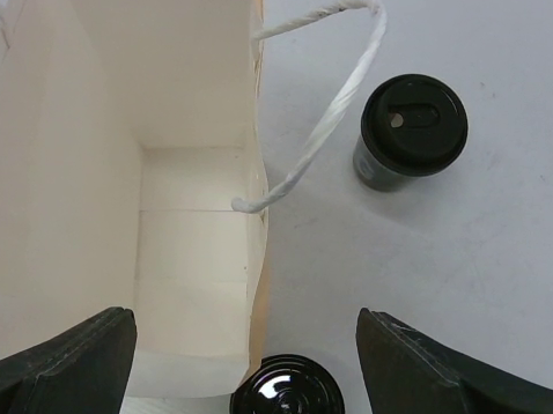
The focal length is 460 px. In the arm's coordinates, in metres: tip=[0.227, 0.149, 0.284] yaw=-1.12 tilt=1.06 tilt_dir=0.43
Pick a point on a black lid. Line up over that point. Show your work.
Black lid: at (288, 407)
Spot straight below the gripper: (232, 316)
Error right in the image: about 0.046 m
Error up in the image: about -0.075 m
Image right, in the arm's axes = (cos(yaw), sin(yaw)) = (cos(-1.12), sin(-1.12)) = (0.436, -0.900)
Image up, in the arm's axes = (-sin(yaw), cos(yaw)) = (0.900, 0.436)
Move = error right * image right + error up * image up = 0.046 * (0.436, -0.900) + (-0.075) * (0.900, 0.436) = (-0.047, -0.074) m
Goal = tip + move = (0.227, 0.149) + (-0.047, -0.074) = (0.180, 0.075) m
Length of the move = sqrt((-0.047)^2 + (-0.074)^2) = 0.088 m
Already lined up (within 0.02 m)? 0.088 >= 0.02, so no
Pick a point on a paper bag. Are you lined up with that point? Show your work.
Paper bag: at (113, 149)
Spot straight below the gripper: (232, 316)
Error right in the image: about -0.096 m
Error up in the image: about 0.129 m
Image right, in the arm's axes = (cos(yaw), sin(yaw)) = (cos(-1.12), sin(-1.12)) = (0.436, -0.900)
Image up, in the arm's axes = (-sin(yaw), cos(yaw)) = (0.900, 0.436)
Move = error right * image right + error up * image up = -0.096 * (0.436, -0.900) + 0.129 * (0.900, 0.436) = (0.074, 0.143) m
Goal = tip + move = (0.227, 0.149) + (0.074, 0.143) = (0.301, 0.292) m
Length of the move = sqrt(0.074^2 + 0.143^2) = 0.161 m
Lined up (within 0.02 m)? 0.161 >= 0.02, so no
